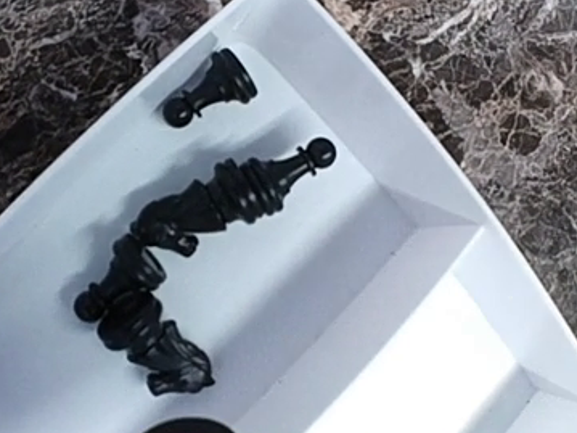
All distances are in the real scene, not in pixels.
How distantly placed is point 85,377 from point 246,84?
88 millimetres

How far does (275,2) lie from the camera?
0.124 meters

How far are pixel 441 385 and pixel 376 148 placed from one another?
0.078 meters

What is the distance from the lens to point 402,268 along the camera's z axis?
5.99 inches

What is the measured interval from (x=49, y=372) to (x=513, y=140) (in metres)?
0.164

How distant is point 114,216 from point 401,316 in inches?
3.01

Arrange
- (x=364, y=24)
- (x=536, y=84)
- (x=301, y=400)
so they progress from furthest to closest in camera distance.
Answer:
(x=536, y=84) → (x=364, y=24) → (x=301, y=400)

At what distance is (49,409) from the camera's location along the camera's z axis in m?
0.130

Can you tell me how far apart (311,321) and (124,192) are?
0.062m

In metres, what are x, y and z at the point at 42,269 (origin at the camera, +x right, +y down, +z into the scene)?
(-0.063, 0.014, 0.131)

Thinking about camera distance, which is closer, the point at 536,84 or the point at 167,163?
the point at 167,163

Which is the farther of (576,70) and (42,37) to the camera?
(576,70)

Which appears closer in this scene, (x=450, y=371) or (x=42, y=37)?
(x=42, y=37)

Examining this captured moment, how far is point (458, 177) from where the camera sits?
129 millimetres

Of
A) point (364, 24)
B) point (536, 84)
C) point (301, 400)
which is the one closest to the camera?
point (301, 400)

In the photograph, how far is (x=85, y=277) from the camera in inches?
5.30

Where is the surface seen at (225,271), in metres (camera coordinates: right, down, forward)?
(-0.017, 0.015, 0.146)

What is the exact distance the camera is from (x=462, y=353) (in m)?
0.171

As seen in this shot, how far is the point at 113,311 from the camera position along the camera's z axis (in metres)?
0.129

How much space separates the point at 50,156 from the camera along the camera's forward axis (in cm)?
13.4

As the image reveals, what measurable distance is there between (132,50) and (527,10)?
14.6cm

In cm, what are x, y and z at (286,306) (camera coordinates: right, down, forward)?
(0.0, 2.5, 15.1)

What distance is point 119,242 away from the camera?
0.130 meters
